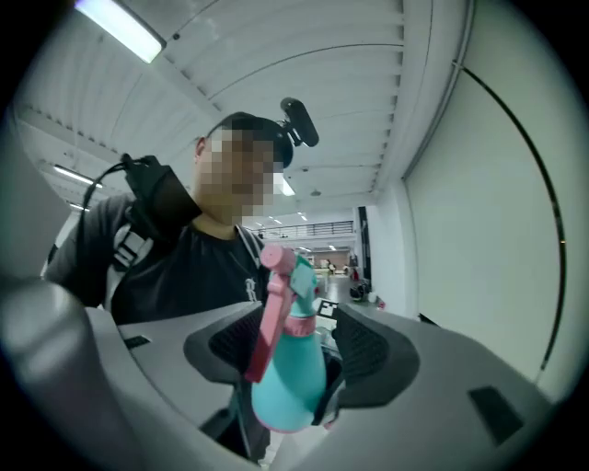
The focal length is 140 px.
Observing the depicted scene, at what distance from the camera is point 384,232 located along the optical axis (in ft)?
8.839

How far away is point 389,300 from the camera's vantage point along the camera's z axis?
2277 millimetres

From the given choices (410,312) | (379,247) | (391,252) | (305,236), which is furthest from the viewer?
(305,236)

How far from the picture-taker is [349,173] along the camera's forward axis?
7.891ft

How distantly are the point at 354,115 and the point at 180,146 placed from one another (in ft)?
8.102

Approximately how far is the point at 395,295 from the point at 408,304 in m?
0.424

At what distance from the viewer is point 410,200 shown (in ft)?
5.752

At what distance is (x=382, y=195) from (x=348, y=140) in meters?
1.489

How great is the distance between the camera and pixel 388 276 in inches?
95.28

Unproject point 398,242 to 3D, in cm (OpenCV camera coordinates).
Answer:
(164.8, 11.2, 198.0)

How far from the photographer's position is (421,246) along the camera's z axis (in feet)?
5.124

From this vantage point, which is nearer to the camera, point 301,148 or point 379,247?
point 301,148

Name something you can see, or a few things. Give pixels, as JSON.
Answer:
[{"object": "long pink trigger", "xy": [271, 327]}]

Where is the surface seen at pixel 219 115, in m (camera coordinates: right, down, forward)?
(-0.912, -1.413, 1.198)

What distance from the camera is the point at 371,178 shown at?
251.1 cm

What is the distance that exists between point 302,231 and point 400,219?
5.130 meters

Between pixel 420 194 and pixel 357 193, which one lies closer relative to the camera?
pixel 420 194

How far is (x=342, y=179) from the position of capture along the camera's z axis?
2614 millimetres
